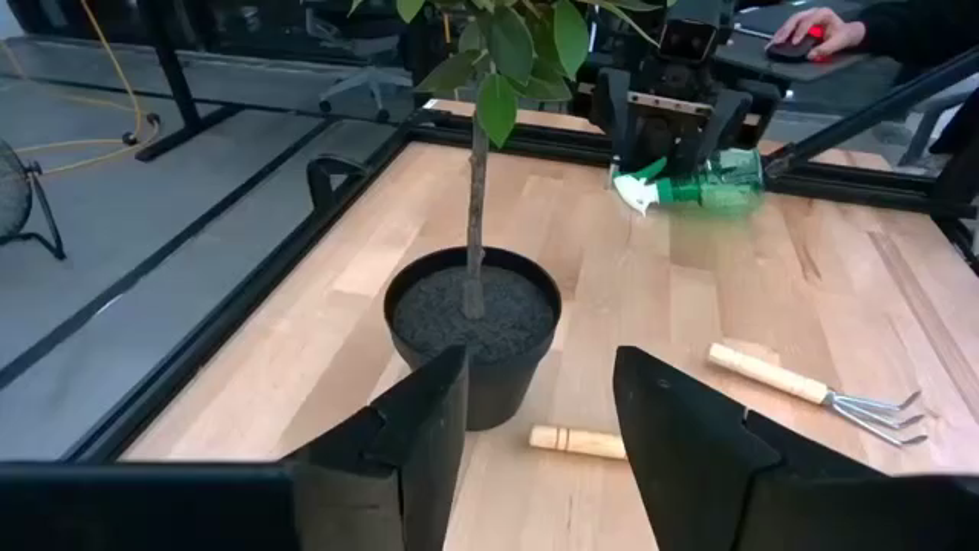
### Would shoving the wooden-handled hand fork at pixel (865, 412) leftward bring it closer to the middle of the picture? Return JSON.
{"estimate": "yes"}

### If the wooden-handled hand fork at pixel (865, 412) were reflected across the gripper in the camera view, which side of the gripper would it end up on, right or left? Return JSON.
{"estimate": "left"}

